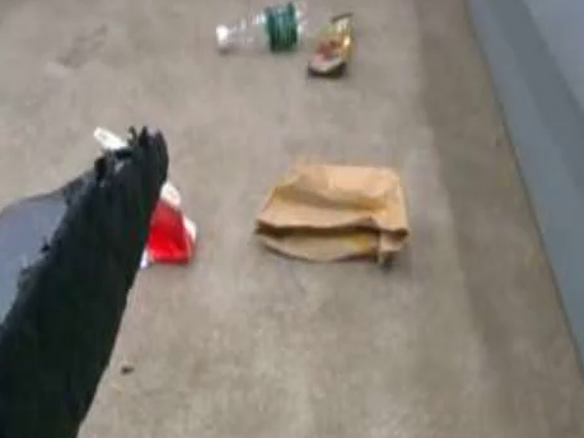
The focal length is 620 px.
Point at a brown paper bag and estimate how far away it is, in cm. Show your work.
Pixel: (328, 211)
Endpoints: (260, 210), (406, 215)
Span in pixels = sqrt((406 - 260)**2 + (215 - 210)**2) = 146 px
Actual span ~ 17.8 cm
Distance from the camera = focal length * actual span / span in pixels = 620 * 17.8 / 146 = 75.6 cm
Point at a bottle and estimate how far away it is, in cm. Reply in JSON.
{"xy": [274, 31], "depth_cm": 117.8}
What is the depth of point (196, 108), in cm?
101.4
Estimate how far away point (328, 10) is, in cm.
138.3
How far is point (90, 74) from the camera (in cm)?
105.8
